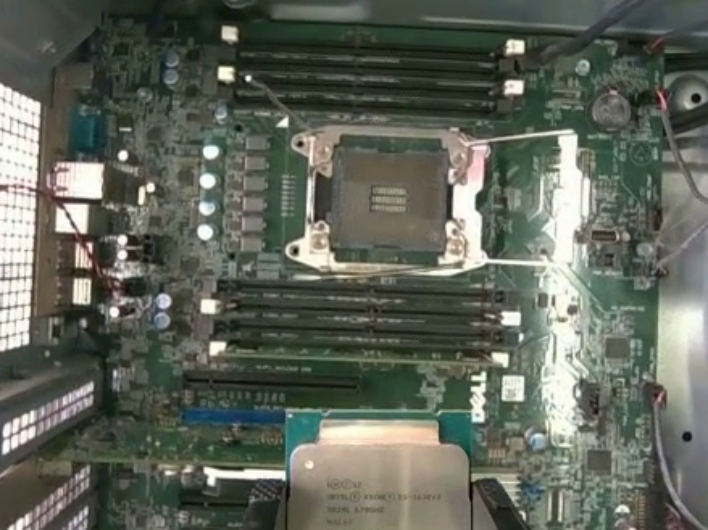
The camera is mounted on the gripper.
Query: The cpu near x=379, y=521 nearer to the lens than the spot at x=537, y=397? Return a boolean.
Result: True
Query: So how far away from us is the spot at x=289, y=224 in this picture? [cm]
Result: I'd say 32.9 cm.
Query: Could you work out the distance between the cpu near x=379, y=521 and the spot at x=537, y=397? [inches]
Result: 8.1 in
